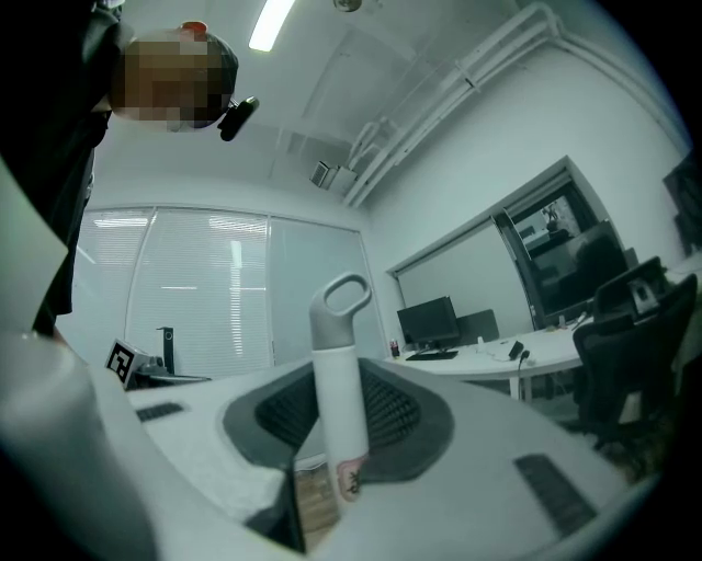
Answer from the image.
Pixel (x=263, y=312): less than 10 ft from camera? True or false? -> true
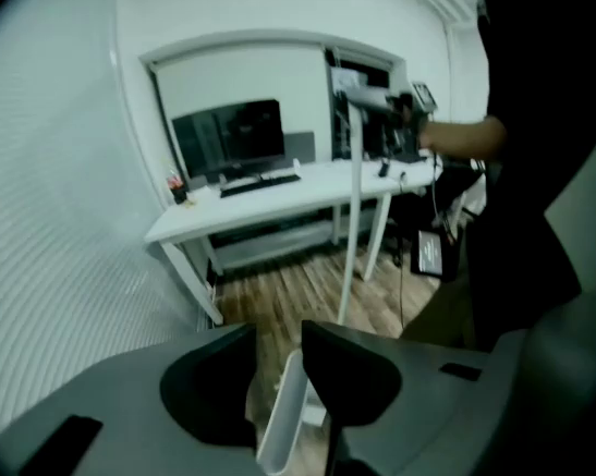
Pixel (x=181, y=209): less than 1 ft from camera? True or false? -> false
